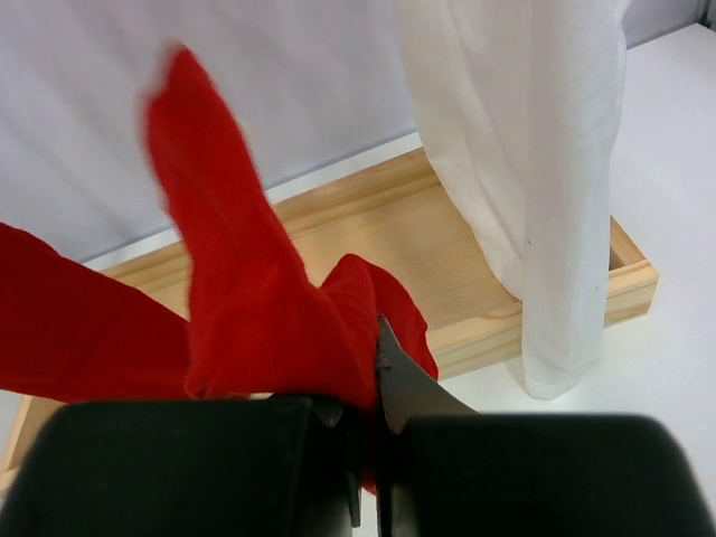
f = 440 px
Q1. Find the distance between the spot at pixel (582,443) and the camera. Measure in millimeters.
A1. About 32 millimeters.

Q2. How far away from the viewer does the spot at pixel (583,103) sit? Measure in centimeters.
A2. 15.5 centimeters.

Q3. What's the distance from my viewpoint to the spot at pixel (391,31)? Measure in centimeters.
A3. Looks like 51.4 centimeters.

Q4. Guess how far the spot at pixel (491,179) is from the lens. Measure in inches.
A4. Around 13.0 inches.

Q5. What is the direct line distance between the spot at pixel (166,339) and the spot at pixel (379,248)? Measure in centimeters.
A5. About 26.1 centimeters apart.

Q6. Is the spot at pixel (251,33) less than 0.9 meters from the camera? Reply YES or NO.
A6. YES

